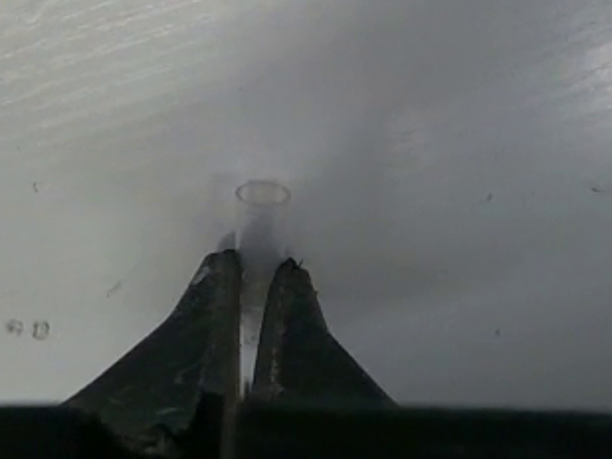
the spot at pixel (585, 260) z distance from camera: 151 millimeters.
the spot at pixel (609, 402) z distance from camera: 166 millimeters.
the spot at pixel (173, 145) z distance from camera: 139 millimeters.
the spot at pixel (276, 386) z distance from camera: 86 millimeters.
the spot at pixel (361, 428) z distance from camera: 34 millimeters.
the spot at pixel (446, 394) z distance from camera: 164 millimeters.
